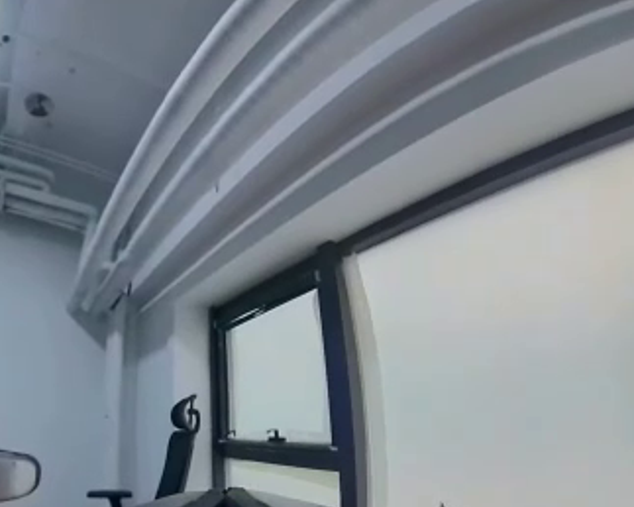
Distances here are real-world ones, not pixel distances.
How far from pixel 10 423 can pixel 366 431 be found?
2.348 meters

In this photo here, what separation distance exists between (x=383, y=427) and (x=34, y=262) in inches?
110.02

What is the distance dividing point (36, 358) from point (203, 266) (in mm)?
1601

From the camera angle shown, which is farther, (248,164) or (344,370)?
(248,164)

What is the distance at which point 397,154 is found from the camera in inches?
37.94

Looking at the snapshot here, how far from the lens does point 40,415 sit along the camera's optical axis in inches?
50.69

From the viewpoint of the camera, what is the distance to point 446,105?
0.904 meters

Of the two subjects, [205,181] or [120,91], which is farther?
[120,91]

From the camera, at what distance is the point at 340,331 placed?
3.829 ft

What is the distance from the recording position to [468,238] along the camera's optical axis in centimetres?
108.7

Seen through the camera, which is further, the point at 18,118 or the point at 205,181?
the point at 18,118

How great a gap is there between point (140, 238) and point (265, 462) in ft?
4.394

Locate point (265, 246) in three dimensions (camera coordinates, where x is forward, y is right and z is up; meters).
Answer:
(1.310, -0.217, 0.034)

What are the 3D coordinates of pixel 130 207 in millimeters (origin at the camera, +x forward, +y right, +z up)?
(1191, -807, 252)

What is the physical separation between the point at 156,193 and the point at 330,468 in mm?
1575

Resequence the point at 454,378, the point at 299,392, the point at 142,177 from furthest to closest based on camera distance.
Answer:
the point at 299,392 > the point at 142,177 > the point at 454,378

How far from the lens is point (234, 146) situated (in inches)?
42.08

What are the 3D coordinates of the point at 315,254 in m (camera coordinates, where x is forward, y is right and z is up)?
(1.425, -0.008, -0.004)

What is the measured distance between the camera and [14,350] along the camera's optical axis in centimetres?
136.8

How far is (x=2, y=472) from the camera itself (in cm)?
6.4

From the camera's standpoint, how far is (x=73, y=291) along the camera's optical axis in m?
1.687

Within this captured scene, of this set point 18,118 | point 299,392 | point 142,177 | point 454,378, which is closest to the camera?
point 454,378

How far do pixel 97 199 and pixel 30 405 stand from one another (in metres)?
1.867
